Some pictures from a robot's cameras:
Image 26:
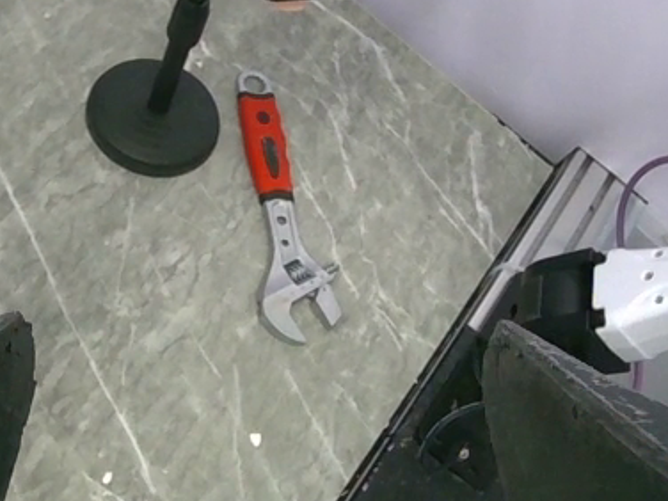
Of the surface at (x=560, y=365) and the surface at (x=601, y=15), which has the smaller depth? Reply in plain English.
That would be the surface at (x=560, y=365).
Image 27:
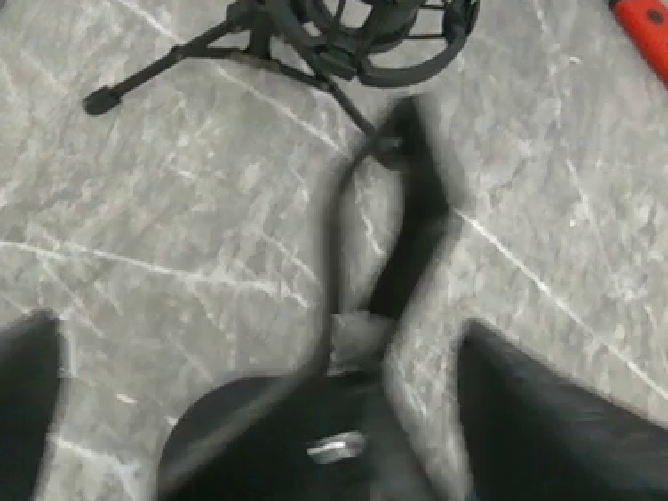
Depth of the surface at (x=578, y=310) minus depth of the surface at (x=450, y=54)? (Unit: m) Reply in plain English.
by 0.149 meters
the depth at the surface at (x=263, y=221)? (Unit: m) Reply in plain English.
That's 0.462 meters.
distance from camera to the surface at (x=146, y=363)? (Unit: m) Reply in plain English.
It's roughly 0.418 meters from the lens.
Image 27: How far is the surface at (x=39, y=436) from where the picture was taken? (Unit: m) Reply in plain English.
Looks like 0.131 meters.
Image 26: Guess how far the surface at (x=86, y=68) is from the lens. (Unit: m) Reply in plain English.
About 0.629 meters from the camera.
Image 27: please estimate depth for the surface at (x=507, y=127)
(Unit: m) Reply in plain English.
Looks like 0.516 meters.
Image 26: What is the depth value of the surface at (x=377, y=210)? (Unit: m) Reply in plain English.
The depth is 0.683 meters.
